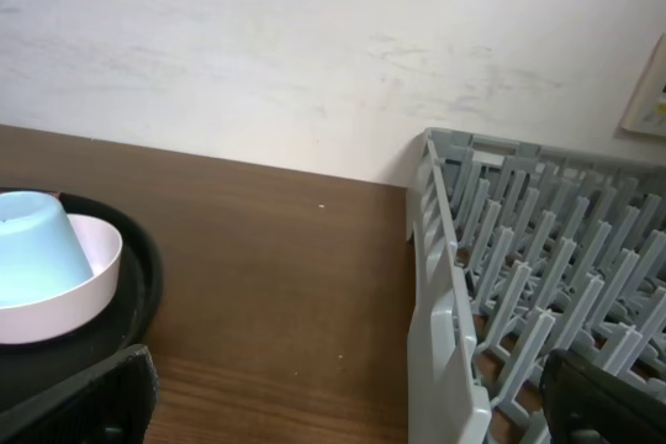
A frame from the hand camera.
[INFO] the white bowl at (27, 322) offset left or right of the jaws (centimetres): 21 left
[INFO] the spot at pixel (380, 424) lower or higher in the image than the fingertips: lower
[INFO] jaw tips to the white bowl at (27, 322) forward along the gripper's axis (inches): 5
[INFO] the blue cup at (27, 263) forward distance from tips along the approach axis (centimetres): 15
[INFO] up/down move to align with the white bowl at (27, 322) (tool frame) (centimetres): 10 down
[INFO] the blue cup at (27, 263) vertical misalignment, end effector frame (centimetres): 6 down
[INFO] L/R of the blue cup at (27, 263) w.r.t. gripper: left
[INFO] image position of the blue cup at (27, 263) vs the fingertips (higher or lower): higher
